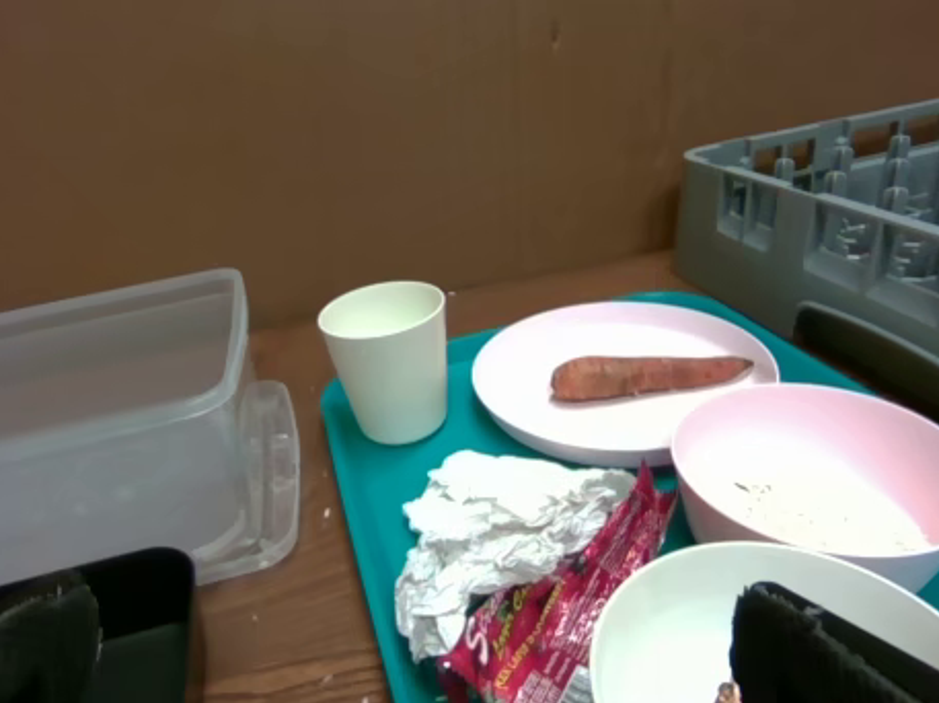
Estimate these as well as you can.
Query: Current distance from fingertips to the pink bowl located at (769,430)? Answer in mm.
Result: 305
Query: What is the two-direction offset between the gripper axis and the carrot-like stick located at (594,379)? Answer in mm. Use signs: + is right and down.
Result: [109, 111]
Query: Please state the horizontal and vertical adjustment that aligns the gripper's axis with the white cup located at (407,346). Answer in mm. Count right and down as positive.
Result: [-5, 78]
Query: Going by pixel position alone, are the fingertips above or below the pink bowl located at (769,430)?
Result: below
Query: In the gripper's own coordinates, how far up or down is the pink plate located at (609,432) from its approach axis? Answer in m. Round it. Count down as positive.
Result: 0.13
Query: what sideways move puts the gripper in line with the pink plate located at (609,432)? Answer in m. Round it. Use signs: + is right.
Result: 0.11
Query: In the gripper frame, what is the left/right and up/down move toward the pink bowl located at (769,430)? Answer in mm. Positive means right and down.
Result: [181, 104]
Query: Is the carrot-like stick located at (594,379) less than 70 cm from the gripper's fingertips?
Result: yes
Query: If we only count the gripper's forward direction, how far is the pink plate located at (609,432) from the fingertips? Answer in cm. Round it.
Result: 27
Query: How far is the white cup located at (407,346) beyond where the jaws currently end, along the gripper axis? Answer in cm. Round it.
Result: 27
